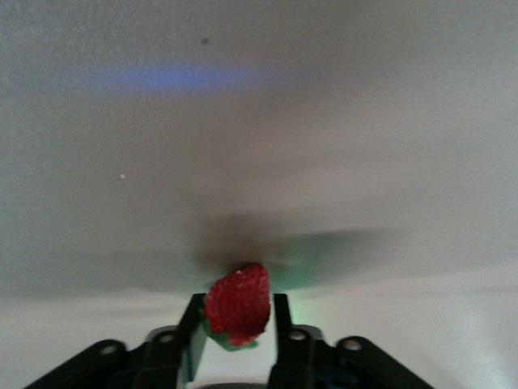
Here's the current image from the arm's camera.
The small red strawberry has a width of 2.9 cm.
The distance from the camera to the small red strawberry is 13.0 cm.
